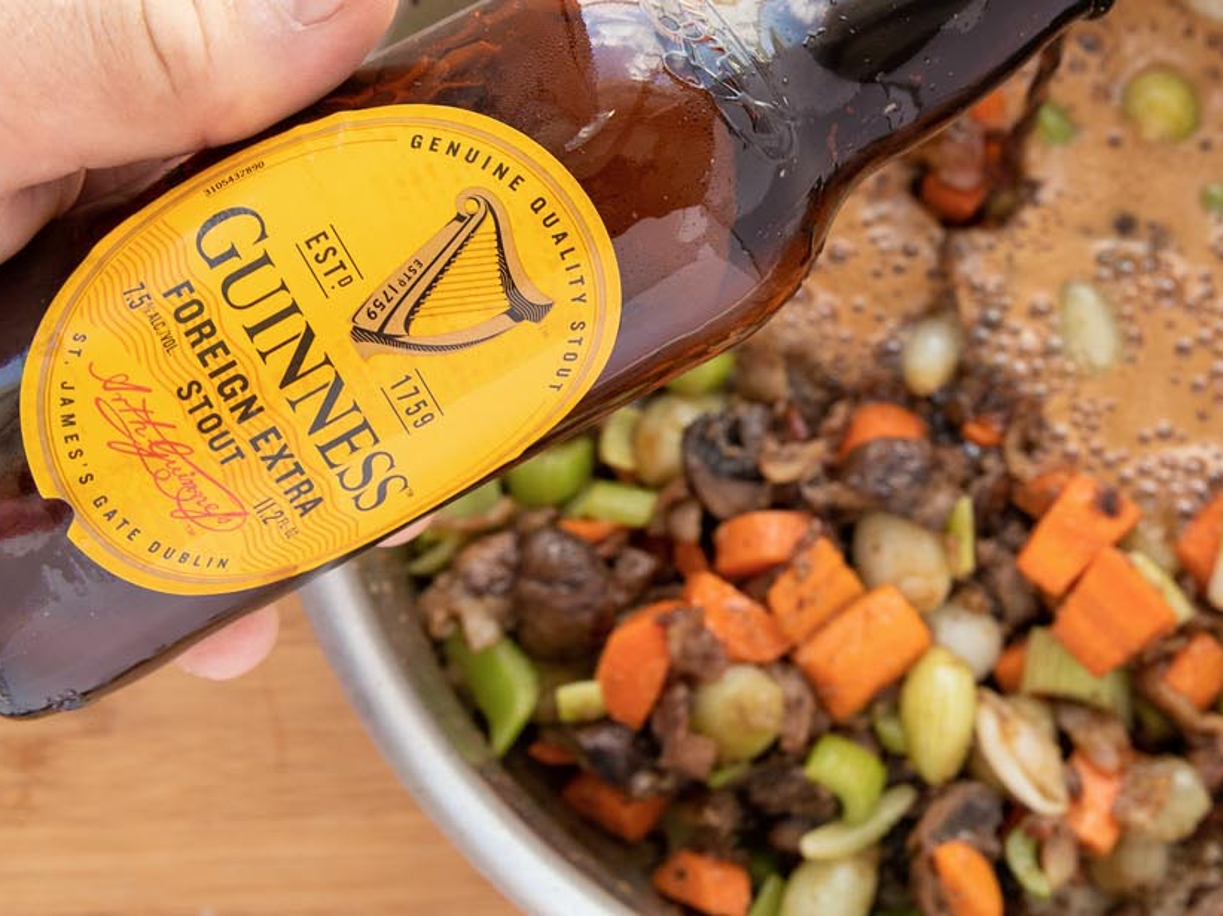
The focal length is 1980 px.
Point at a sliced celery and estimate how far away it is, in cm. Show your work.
Position in the image: (497, 686)
Opposite edges: (460, 634), (519, 735)
Apparent size = sqrt((519 - 460)^2 + (735 - 634)^2) = 117 px
Actual size: about 2.5 cm
Distance = focal length * actual size / apparent size = 1980 * 2.5 / 117 = 42.3 cm
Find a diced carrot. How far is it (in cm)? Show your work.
Position in the image: (863, 650)
Opposite edges: (817, 695), (912, 605)
Apparent size = sqrt((912 - 817)^2 + (695 - 605)^2) = 131 px
Actual size: about 2.8 cm
Distance = focal length * actual size / apparent size = 1980 * 2.8 / 131 = 42.3 cm
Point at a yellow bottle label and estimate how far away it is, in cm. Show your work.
Position in the image: (314, 345)
Opposite edges: (39, 486), (589, 202)
Apparent size = sqrt((589 - 39)^2 + (486 - 202)^2) = 619 px
Actual size: about 9.7 cm
Distance = focal length * actual size / apparent size = 1980 * 9.7 / 619 = 31.0 cm
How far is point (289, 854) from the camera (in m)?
0.44
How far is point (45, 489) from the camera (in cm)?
31.0
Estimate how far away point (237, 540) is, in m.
0.32
